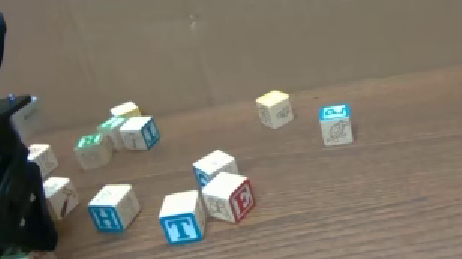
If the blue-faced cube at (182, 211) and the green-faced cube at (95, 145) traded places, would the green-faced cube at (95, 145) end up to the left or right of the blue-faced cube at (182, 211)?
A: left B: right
B
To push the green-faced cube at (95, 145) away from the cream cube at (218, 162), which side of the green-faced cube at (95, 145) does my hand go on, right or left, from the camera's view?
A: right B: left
A
